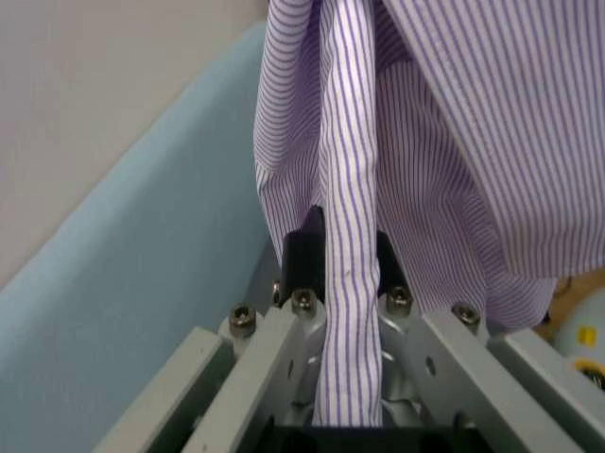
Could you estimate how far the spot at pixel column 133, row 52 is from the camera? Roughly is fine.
64 centimetres
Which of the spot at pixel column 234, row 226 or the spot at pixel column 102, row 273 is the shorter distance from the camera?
the spot at pixel column 102, row 273
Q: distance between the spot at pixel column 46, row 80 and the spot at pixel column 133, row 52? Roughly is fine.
17 centimetres
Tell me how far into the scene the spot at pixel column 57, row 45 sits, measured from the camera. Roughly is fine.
53 centimetres
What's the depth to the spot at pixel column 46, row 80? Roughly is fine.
52 centimetres
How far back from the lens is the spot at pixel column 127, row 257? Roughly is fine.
60 centimetres
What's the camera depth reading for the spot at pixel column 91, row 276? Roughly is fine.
55 centimetres
